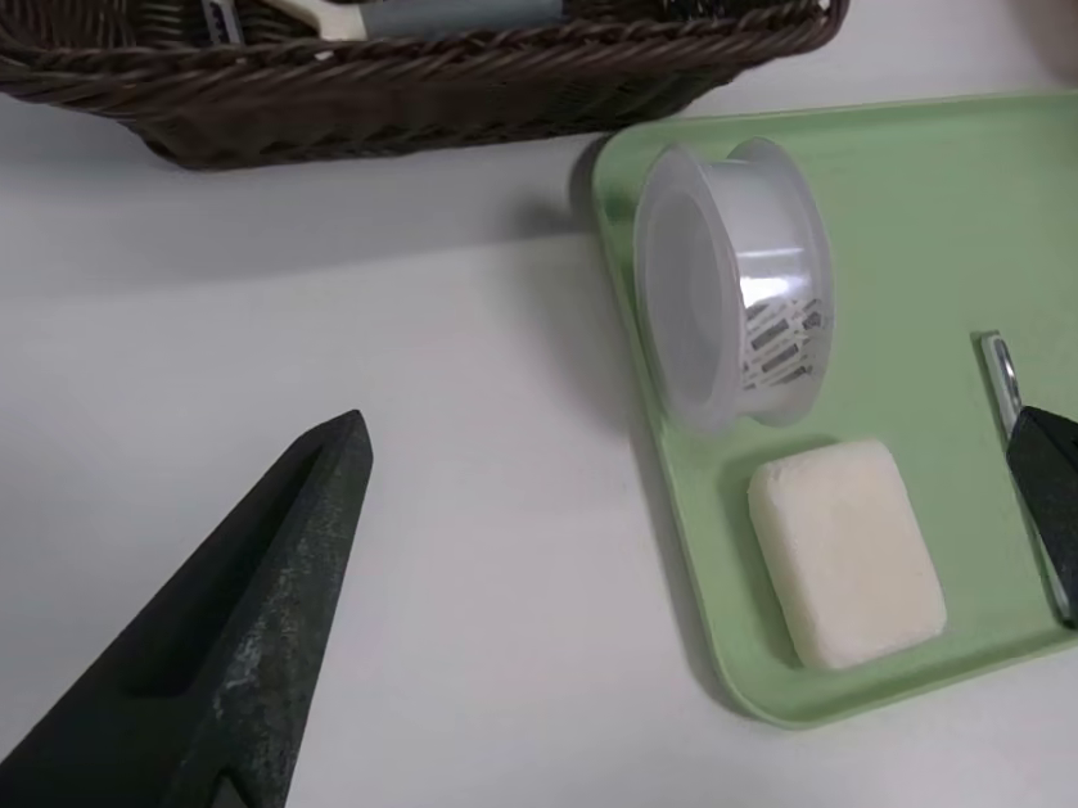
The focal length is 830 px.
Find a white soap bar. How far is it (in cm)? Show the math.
Location: (849, 563)
Endpoints: (812, 451), (880, 656)
Apparent span = sqrt((880 - 812)^2 + (656 - 451)^2) = 216 px
Actual span: about 8.3 cm
Depth = focal length * actual span / apparent span = 830 * 8.3 / 216 = 31.9 cm
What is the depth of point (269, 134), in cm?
30.8
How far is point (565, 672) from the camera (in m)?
0.32
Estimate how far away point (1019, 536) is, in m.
0.37
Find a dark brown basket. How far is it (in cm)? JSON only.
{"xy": [284, 98], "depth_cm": 25.7}
